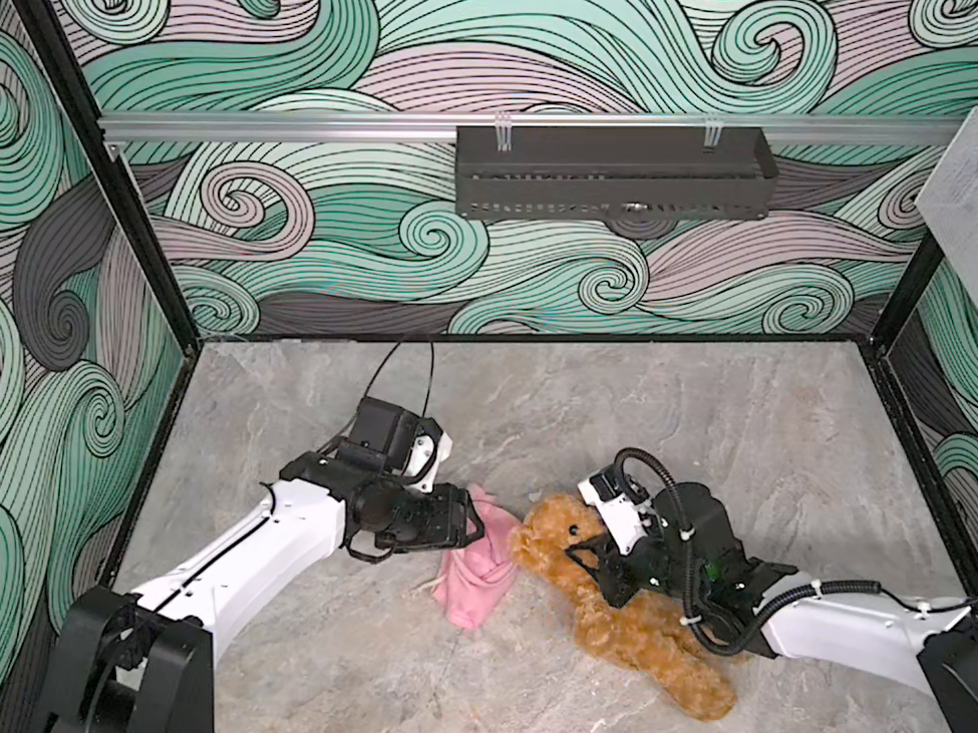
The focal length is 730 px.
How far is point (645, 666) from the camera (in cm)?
81.3
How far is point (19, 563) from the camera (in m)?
0.85
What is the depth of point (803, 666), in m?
0.88
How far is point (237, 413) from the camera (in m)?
1.13
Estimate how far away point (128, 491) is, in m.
1.09
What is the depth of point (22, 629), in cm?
85.2
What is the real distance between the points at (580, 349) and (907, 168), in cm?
54.1
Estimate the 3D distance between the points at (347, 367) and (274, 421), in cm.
15.2
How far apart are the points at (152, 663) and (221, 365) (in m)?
0.83
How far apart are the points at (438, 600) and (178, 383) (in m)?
0.63
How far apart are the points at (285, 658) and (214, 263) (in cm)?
63.2
